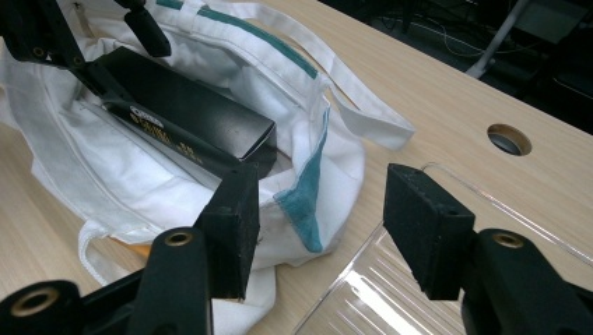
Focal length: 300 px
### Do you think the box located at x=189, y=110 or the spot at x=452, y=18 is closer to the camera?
The box located at x=189, y=110.

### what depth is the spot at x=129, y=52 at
292 mm.

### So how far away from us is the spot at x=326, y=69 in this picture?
392 mm.

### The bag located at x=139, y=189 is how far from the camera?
247 mm.

